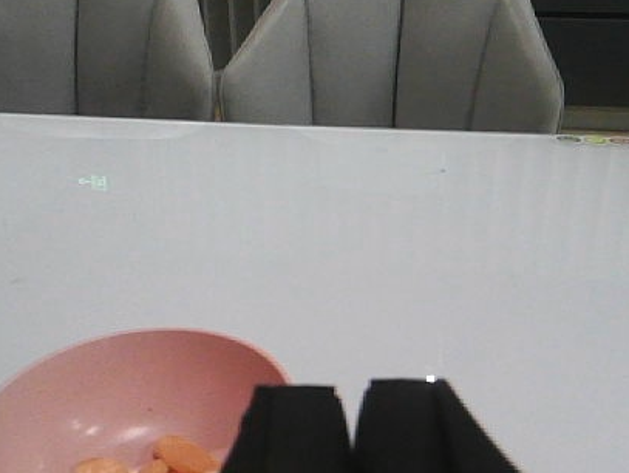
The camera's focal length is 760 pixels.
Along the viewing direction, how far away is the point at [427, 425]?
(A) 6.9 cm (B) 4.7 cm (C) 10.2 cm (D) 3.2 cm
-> (C) 10.2 cm
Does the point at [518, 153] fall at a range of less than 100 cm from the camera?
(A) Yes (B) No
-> (A) Yes
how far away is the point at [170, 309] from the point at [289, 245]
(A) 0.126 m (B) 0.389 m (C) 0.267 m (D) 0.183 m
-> (A) 0.126 m
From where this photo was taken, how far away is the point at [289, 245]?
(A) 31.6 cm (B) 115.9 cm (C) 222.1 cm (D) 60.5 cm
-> (D) 60.5 cm
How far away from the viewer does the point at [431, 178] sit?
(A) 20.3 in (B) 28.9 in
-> (B) 28.9 in
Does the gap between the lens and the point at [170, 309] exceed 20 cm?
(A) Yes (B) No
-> (A) Yes
